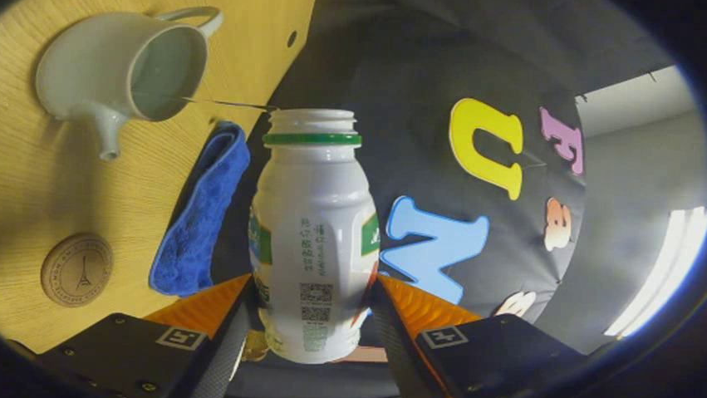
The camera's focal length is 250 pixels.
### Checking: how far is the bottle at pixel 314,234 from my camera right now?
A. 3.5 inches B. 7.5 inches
A.

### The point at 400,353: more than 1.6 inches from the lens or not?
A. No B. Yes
B.

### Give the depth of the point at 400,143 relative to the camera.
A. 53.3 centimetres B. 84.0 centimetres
A.

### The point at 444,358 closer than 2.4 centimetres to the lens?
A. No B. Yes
A.

